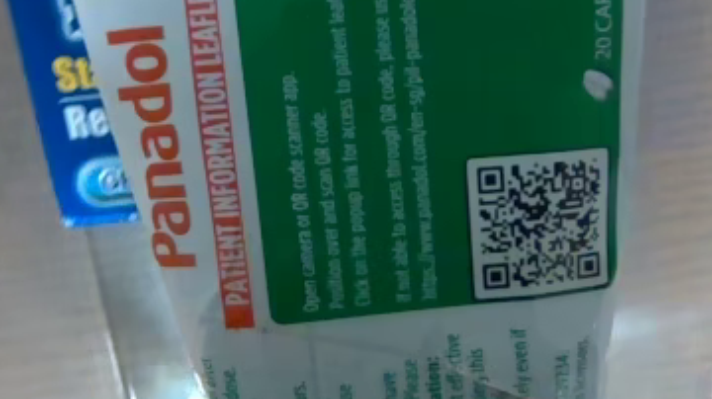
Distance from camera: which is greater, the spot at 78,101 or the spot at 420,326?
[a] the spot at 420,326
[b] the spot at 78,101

b

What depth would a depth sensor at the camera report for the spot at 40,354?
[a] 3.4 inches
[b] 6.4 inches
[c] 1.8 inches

b

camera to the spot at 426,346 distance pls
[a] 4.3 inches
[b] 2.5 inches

b

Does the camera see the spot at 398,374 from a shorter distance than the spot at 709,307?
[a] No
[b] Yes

b

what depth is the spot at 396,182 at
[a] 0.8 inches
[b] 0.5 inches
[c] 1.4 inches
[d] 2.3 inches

d

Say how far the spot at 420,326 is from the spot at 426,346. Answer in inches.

0.1 inches.

